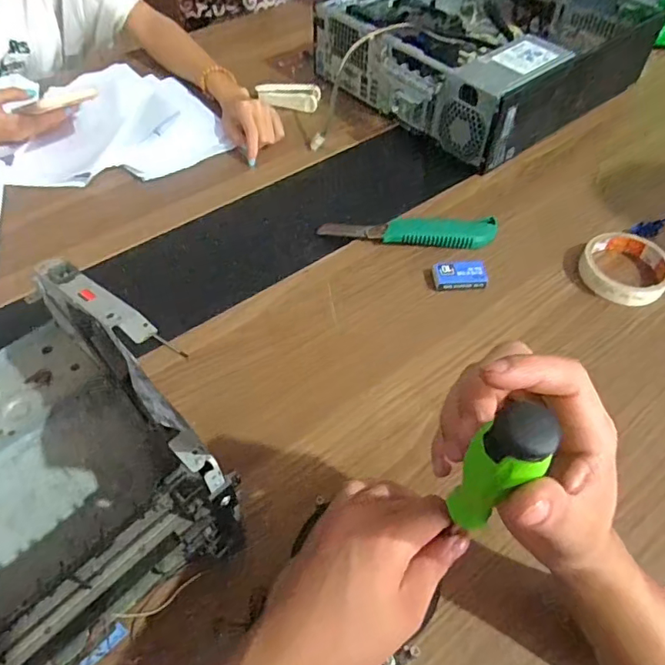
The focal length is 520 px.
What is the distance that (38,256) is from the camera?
55.4 cm

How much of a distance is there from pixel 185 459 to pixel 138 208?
0.43m

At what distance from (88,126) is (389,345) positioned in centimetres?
50.8

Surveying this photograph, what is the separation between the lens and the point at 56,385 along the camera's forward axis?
1.231 feet

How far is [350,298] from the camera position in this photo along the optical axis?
0.55m

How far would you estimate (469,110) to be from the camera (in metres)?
0.64

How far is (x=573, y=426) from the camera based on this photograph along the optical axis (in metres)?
0.23

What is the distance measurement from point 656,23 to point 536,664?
0.85m

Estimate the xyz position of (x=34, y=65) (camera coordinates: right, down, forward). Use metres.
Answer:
(-0.476, -0.424, 0.860)

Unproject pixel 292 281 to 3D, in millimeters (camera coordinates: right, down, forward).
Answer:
(-42, -54, 563)

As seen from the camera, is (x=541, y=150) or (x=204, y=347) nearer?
(x=204, y=347)

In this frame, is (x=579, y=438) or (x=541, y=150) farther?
(x=541, y=150)

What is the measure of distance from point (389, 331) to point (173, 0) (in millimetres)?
1041

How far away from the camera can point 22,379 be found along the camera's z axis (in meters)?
0.38

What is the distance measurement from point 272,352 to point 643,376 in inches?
14.42

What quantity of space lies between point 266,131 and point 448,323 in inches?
13.95

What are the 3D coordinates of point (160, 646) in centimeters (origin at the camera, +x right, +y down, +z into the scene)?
(-12.0, 21.9, 34.9)

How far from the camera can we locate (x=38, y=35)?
84.5 centimetres

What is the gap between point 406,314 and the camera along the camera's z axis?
0.54 m

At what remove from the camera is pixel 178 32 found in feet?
2.62

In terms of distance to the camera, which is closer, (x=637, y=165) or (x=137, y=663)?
(x=137, y=663)

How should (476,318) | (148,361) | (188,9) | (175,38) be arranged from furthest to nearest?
(188,9)
(175,38)
(476,318)
(148,361)

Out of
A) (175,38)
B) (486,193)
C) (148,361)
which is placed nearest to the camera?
(148,361)
